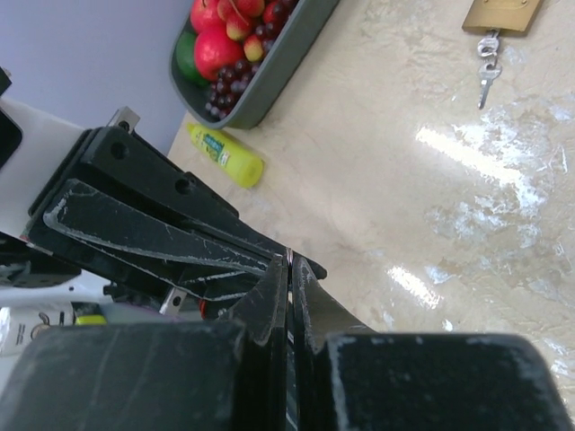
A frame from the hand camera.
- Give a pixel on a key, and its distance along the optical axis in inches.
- (486, 76), 12.9 inches
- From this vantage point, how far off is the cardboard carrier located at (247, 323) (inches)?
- not in the image
